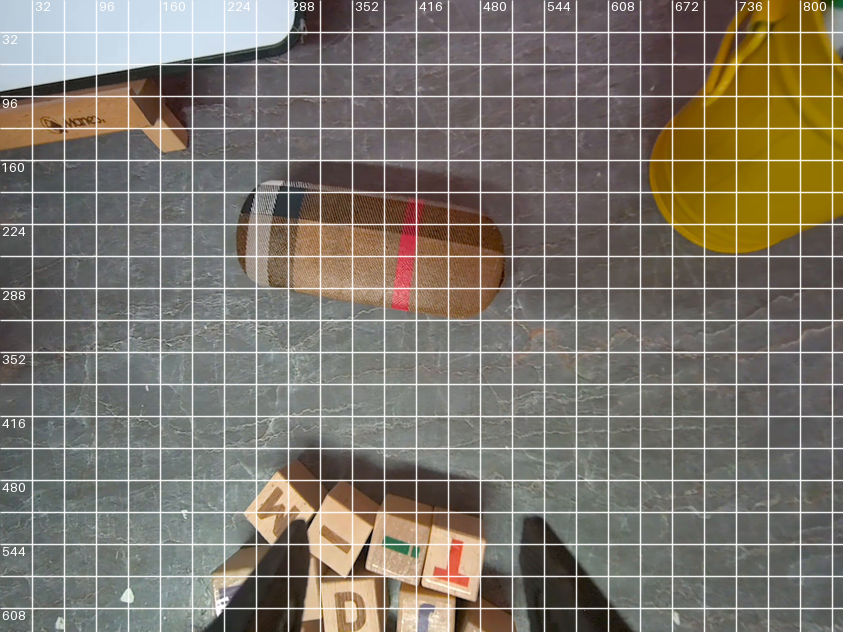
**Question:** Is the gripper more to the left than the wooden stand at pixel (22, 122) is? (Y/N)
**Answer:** N

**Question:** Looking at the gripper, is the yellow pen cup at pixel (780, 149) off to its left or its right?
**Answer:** right

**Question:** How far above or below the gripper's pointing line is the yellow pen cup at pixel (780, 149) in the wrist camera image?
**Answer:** up 3.0 inches

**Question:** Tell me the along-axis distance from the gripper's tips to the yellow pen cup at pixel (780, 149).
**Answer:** ~4.4 inches

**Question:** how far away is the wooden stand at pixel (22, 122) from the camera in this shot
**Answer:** ~9.1 inches

